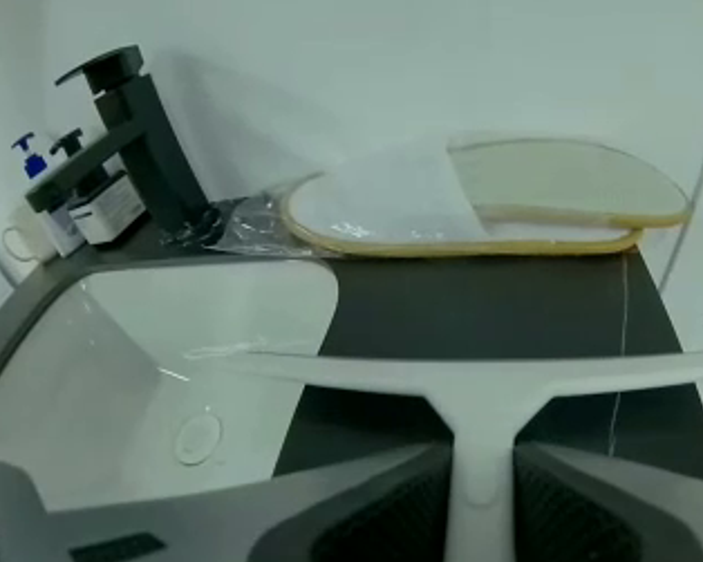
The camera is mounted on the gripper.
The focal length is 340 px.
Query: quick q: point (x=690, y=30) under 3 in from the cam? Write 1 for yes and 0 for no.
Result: 0
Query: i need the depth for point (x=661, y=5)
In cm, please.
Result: 12.8 cm.
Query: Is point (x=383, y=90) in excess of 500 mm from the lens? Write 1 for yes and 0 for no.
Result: 0
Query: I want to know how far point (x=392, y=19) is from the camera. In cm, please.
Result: 22.5 cm.
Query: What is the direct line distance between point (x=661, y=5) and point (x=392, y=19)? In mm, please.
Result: 206 mm.
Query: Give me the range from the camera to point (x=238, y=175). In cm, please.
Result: 37.7 cm.
